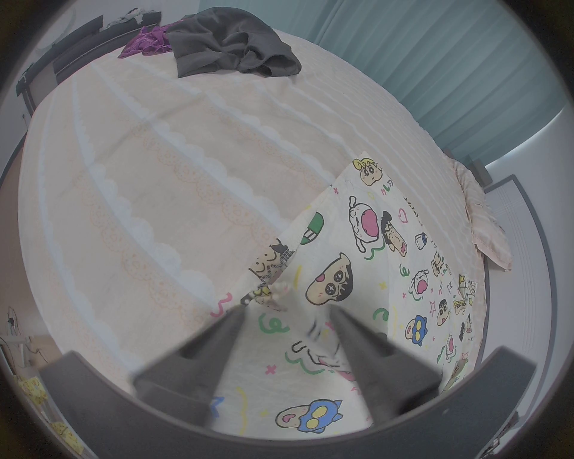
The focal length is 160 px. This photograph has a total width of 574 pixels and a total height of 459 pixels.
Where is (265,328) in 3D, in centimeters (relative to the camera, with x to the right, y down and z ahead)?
(-1.4, 6.6, 9.2)

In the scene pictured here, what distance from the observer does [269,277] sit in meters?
0.109

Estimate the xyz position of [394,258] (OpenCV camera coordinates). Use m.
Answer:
(0.128, 0.035, 0.161)

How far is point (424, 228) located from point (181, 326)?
1.089ft

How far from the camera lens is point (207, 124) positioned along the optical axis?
0.438ft

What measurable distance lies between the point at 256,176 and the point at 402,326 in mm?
229

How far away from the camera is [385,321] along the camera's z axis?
0.343 ft

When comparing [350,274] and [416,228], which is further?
[416,228]

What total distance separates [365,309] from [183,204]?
6.74 inches

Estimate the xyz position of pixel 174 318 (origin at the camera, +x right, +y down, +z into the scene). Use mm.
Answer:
(-73, 58, 79)

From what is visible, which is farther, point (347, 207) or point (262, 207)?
point (347, 207)

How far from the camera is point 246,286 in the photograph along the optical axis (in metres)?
0.102

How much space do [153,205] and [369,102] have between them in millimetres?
570

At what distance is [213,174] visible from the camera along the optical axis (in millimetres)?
120

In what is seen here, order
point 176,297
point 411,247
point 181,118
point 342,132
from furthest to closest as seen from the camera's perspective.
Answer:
point 342,132
point 411,247
point 181,118
point 176,297

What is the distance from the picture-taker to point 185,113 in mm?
129

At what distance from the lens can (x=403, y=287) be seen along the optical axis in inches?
6.05

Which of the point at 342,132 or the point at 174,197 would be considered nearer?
the point at 174,197

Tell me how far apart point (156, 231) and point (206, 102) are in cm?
16.6

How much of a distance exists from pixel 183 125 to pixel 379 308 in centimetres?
25.6

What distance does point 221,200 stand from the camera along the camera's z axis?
0.379 ft

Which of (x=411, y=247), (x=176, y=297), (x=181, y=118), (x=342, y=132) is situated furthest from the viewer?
(x=342, y=132)

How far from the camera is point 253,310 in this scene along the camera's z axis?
9.5cm
